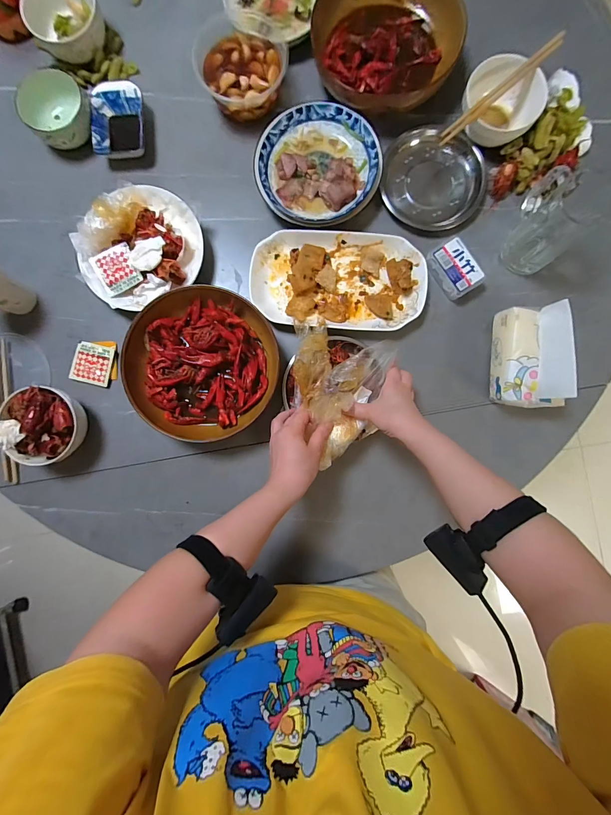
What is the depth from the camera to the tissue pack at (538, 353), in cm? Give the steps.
Edges: (532, 309), (532, 408)
Physical span parallel to the image plane ~ 14.7 cm
Apparent span = 408 - 309 = 99 px
Focal length ~ 330 px
Distance from the camera = focal length * physical span / apparent span = 330 * 14.7 / 99 = 49.0 cm
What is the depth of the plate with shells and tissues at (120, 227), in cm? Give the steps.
Edges: (80, 276), (195, 216)
Physical span parallel to the image plane ~ 20.6 cm
Apparent span = sqrt((195 - 80)**2 + (276 - 216)**2) = 130 px
Distance from the camera = focal length * physical span / apparent span = 330 * 20.6 / 130 = 52.3 cm
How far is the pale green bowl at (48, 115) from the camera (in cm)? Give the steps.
Edges: (54, 68), (54, 149)
Physical span parallel to the image plane ~ 13.2 cm
Apparent span = 149 - 68 = 81 px
Distance from the camera = focal length * physical span / apparent span = 330 * 13.2 / 81 = 53.8 cm
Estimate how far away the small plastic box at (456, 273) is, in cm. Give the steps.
Edges: (440, 247), (470, 292)
Physical span parallel to the image plane ~ 8.6 cm
Apparent span = sqrt((470 - 440)**2 + (292 - 247)**2) = 54 px
Distance from the camera = focal length * physical span / apparent span = 330 * 8.6 / 54 = 52.6 cm
